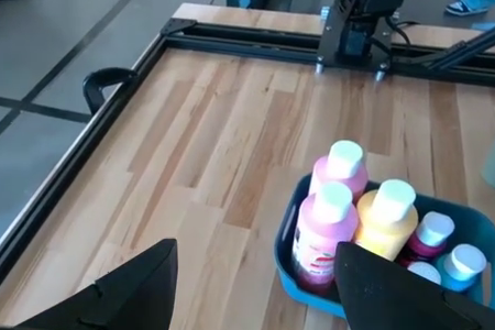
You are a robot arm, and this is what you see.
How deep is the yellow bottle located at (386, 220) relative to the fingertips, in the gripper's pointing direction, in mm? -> ~160 mm
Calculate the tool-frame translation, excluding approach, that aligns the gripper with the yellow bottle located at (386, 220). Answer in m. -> 0.116 m to the right and 0.054 m down
